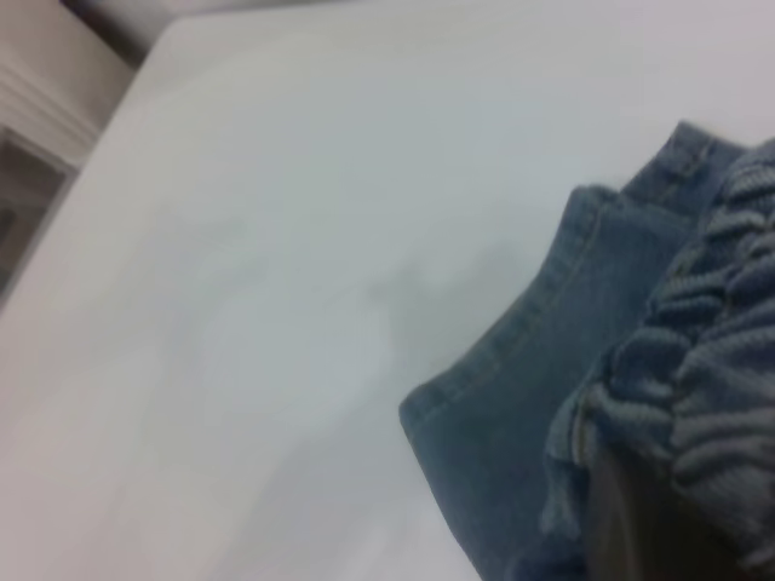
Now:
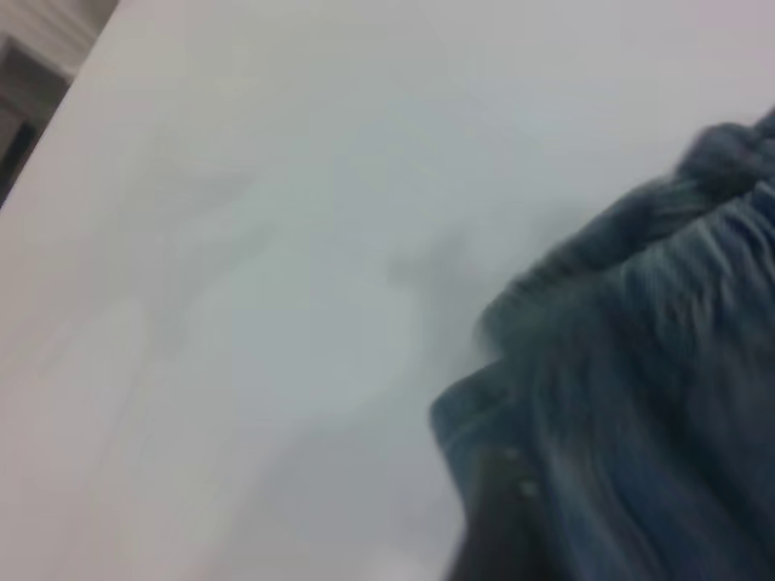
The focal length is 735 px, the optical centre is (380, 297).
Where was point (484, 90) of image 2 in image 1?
[429, 167]
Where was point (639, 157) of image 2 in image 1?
[543, 213]
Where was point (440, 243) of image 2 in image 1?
[401, 287]
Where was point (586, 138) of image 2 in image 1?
[505, 201]
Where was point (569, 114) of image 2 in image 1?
[492, 183]
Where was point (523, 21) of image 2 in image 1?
[455, 113]
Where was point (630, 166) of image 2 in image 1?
[537, 220]
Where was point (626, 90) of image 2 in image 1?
[532, 164]
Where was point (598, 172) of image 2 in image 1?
[515, 225]
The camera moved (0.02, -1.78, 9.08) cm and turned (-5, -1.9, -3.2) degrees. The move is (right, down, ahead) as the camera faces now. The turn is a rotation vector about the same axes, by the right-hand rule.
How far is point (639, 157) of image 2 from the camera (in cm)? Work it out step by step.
Same point in image 1: (543, 213)
Lens distortion: small
Without the rotation = (543, 213) rotated by (5, 1.9, 3.2) degrees = (578, 156)
Disparity in x = 578 - 639 = -61 px
Pixels from centre = 578 - 380 = 198 px
Depth = (focal length × move right - pixels from centre × move ahead) / disparity = (735 × 0.02 - 198 × 9.08) / (-61) = (14.7 - 1797.84) / (-61) = -1783.14 / (-61) = 29.2 cm
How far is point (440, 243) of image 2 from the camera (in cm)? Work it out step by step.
Same point in image 1: (401, 287)
Lens distortion: small
Without the rotation = (401, 287) rotated by (5, 1.9, 3.2) degrees = (428, 224)
Disparity in y = 224 - 243 = -19 px
Pixels from centre = 224 - 297 = -73 px
Depth = (focal length × move down - pixels from centre × move ahead) / disparity = (735 × (-1.78) - (-73) × 9.08) / (-19) = (-1308.3 - (-662.84)) / (-19) = -645.46 / (-19) = 34.0 cm
